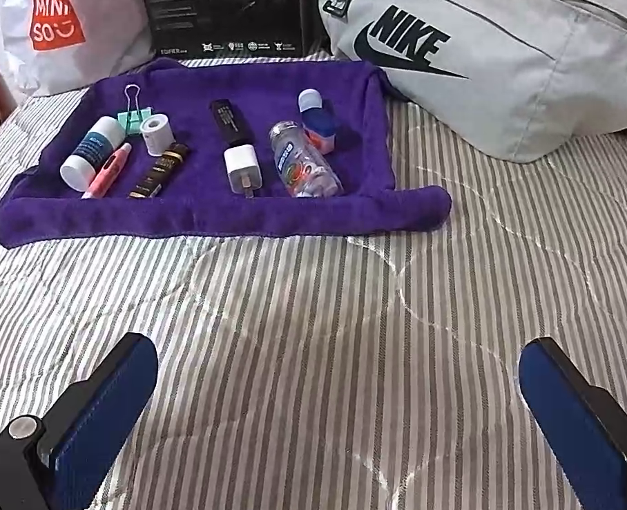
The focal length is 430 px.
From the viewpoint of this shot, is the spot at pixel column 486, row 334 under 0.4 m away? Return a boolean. True
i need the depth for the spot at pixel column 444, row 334 From the lens, the spot at pixel column 444, row 334 is about 0.266 m away.
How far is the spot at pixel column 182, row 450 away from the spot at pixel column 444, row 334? The straight-line distance between the spot at pixel column 182, row 450 and the spot at pixel column 444, row 334 is 0.181 m.
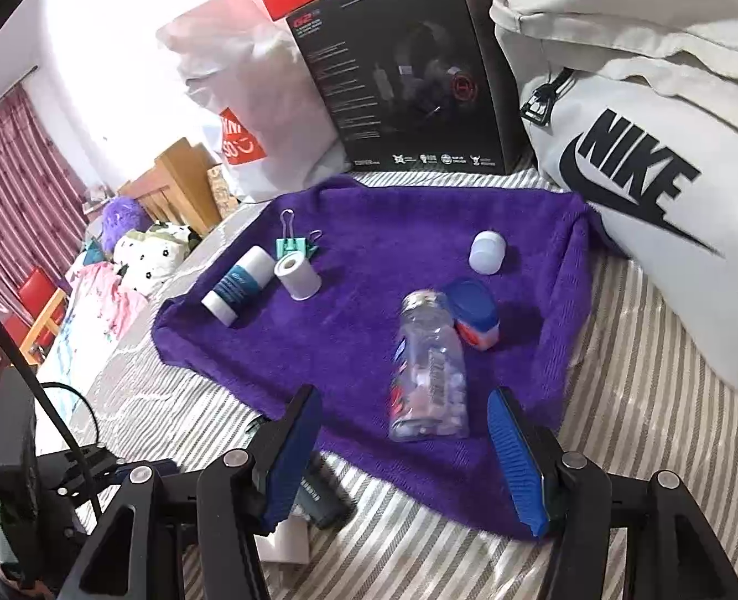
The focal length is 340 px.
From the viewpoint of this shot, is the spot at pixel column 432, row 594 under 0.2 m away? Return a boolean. True
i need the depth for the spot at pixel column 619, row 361 From the lens, the spot at pixel column 619, row 361 is about 0.150 m away.
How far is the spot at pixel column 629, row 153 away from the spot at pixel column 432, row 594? The straight-line distance between the spot at pixel column 629, row 153 and the spot at pixel column 432, row 594 is 0.251 m.
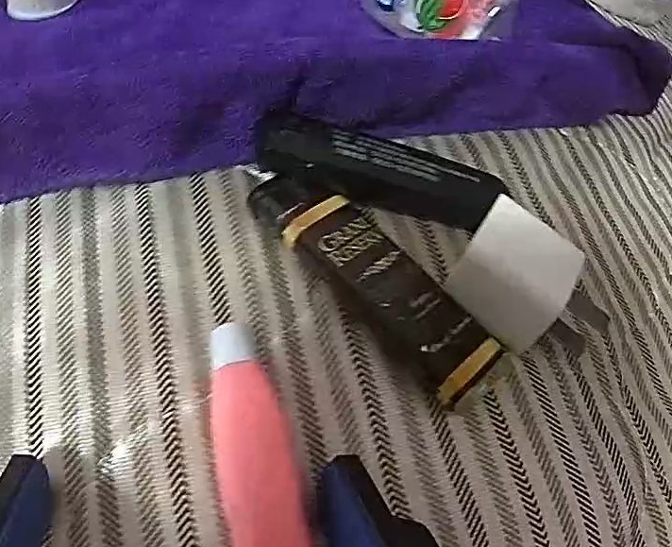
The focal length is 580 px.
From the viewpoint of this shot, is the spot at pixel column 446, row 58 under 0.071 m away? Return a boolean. False
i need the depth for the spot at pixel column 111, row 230 From the lens, the spot at pixel column 111, row 230 is about 0.148 m away.
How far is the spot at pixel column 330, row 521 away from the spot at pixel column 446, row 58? The straight-line distance between the spot at pixel column 330, row 521 and the spot at pixel column 446, row 58 is 0.129 m.
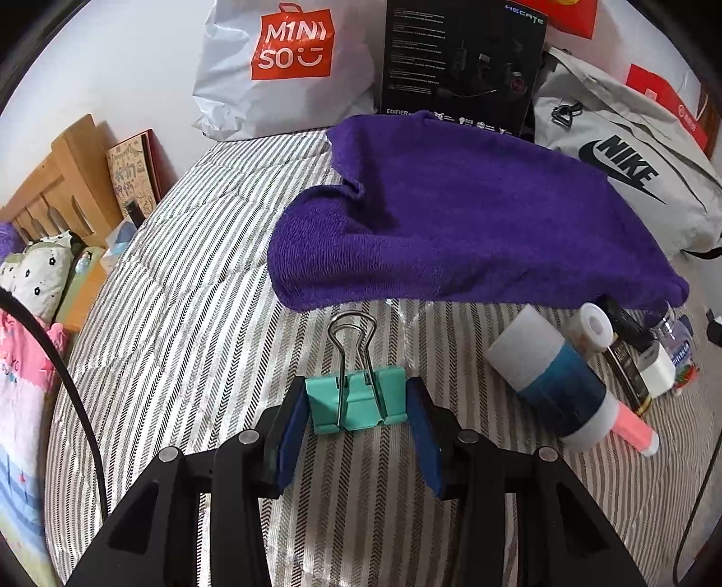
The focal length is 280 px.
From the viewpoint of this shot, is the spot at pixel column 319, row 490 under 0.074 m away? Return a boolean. False
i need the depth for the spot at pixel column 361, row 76 From the lens, the spot at pixel column 361, row 76 is about 0.248 m away.
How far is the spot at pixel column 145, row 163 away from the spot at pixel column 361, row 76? The straight-line distance between the spot at pixel column 145, row 163 and the spot at pixel column 361, row 76 is 0.495 m.
